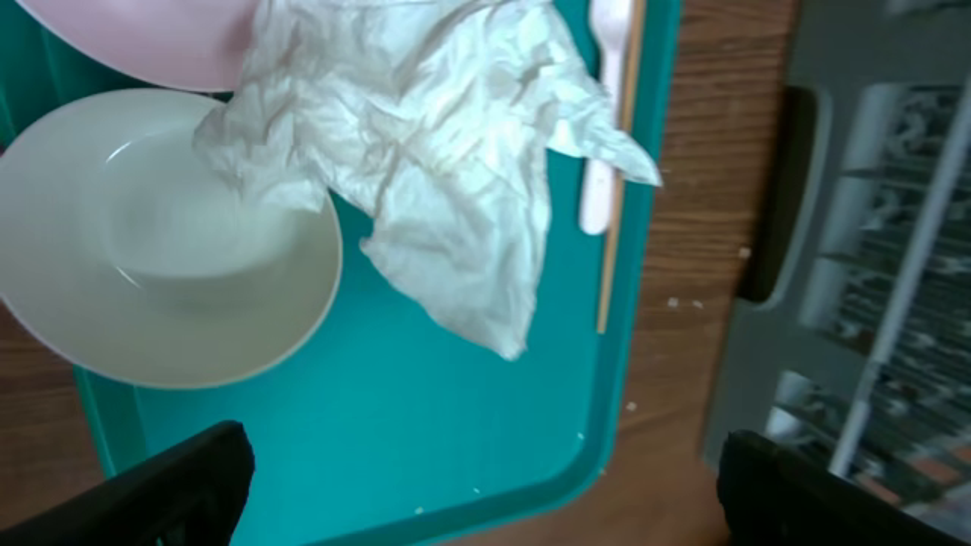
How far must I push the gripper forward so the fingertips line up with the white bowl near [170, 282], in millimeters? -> 134 mm
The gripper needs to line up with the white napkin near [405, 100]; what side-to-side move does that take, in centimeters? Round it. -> 3 cm to the left
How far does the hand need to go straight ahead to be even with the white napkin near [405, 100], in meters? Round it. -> 0.10 m
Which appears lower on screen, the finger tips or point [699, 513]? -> point [699, 513]
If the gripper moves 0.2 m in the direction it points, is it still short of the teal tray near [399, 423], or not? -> no
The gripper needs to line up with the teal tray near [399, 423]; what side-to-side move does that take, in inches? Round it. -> 2 in to the left
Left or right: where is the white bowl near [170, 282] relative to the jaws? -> left
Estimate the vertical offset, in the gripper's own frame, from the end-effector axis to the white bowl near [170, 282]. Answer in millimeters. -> 33 mm down
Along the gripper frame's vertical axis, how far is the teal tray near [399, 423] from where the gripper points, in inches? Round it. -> 6 in down
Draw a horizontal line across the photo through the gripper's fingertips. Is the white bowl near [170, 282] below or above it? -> above
